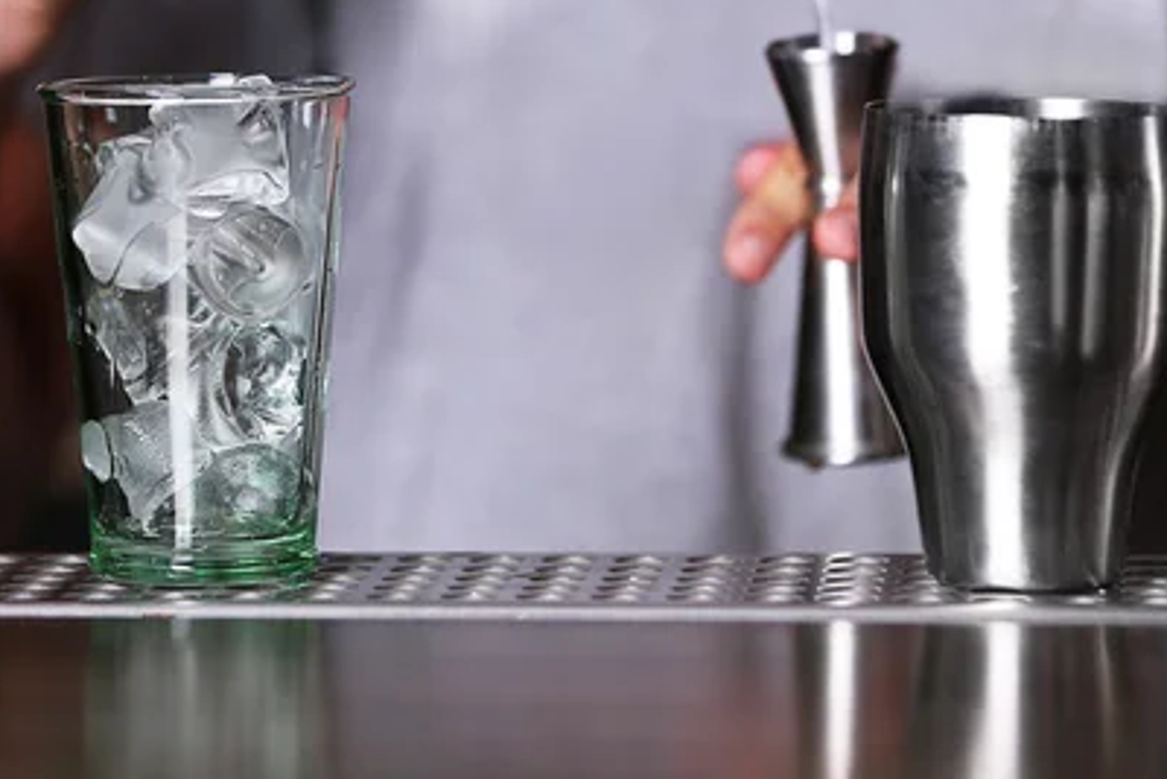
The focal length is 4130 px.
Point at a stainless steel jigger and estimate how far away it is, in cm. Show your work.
Pixel: (832, 284)
Endpoints: (832, 39), (838, 465)
Span in the image = √((838 - 832)² + (465 - 39)²) = 426 px
Physical span ≈ 13.5 cm
Depth = focal length · physical span / span in the image = 4130 · 13.5 / 426 = 130.9 cm
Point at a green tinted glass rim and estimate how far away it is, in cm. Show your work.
Pixel: (196, 88)
Endpoints: (39, 91), (354, 86)
Span in the image = √((354 - 39)² + (91 - 86)²) = 315 px
Physical span ≈ 8.1 cm
Depth = focal length · physical span / span in the image = 4130 · 8.1 / 315 = 106.2 cm
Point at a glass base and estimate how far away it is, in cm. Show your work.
Pixel: (205, 561)
Endpoints: (88, 561), (316, 561)
Span in the image = 316 - 88 = 228 px
Physical span ≈ 5.8 cm
Depth = focal length · physical span / span in the image = 4130 · 5.8 / 228 = 105.1 cm
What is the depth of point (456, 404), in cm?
162.6
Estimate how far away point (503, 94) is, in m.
1.602
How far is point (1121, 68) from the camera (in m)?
1.586
